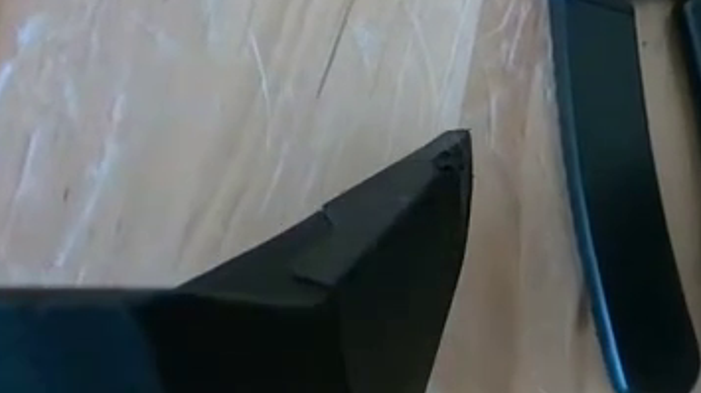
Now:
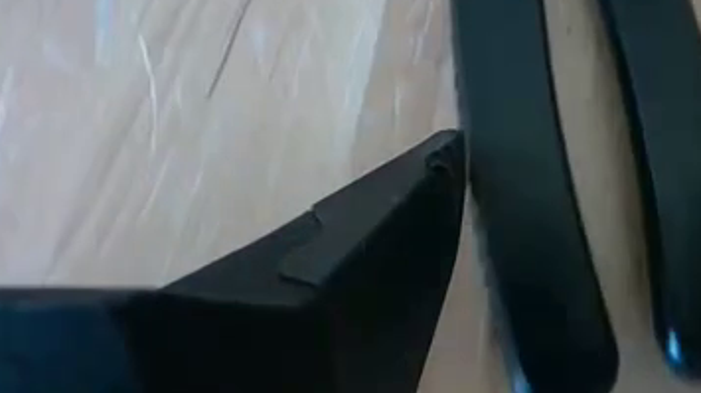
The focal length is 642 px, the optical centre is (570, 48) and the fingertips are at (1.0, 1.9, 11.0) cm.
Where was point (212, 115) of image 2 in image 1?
[323, 110]
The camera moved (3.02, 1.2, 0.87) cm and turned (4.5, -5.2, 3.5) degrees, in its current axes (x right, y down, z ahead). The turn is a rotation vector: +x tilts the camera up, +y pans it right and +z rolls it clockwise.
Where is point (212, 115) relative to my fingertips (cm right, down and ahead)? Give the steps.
Same point in image 1: (323, 110)
Lens distortion: small
With the camera's turn undone = (323, 110) rotated by (-4.5, 5.2, -3.5) degrees = (391, 172)
Parallax in x = 391 − 212 = 179 px
Pixels from centre = 391 − 570 = -179 px
Depth = (focal length × move right − pixels from centre × move ahead) / parallax = (642 × 3.02 − (-179) × 0.87) / 179 = (1938.84 − (-155.73)) / 179 = 2094.57 / 179 = 11.7 cm
Right of the camera = (x − centre x) × depth / focal length = (212 − 570) × 11.7 / 642 = -6.5 cm
Down from the camera = (y − centre y) × depth / focal length = (115 − 48) × 11.7 / 642 = 1.2 cm
From the fingertips = (right, down, depth) − fingertips = (-6.5, 1.2, 11.7) − (1.0, 1.9, 11.0) = (-7.5, -0.7, 0.7) cm
Between the fingers? no
